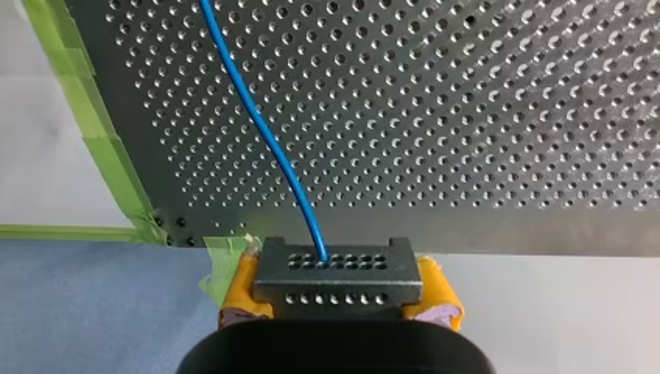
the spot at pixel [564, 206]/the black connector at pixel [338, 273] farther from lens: The spot at pixel [564, 206]
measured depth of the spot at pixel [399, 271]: 12 centimetres
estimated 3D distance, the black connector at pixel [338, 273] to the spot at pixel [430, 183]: 34 centimetres
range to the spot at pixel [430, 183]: 44 centimetres
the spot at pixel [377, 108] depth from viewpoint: 40 centimetres
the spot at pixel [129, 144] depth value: 48 centimetres
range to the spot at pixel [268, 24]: 37 centimetres
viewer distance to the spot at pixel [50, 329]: 73 centimetres
